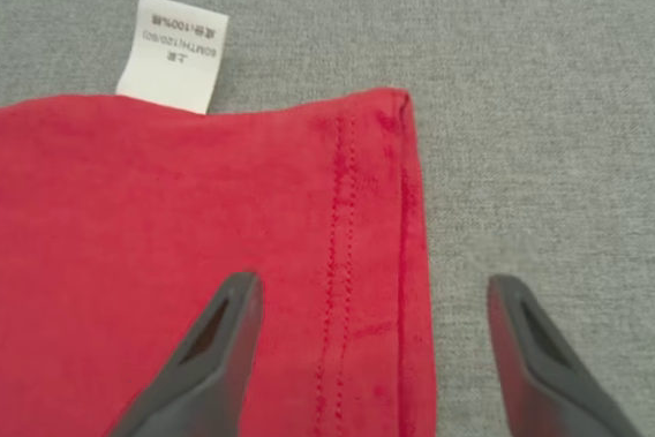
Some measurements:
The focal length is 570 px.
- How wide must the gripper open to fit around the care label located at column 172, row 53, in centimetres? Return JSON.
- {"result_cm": 2.6}
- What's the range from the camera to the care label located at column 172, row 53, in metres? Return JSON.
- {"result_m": 0.167}
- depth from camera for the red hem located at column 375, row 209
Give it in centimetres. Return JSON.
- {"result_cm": 14.8}
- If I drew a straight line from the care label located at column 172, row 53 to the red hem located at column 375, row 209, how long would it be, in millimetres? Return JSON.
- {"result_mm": 78}
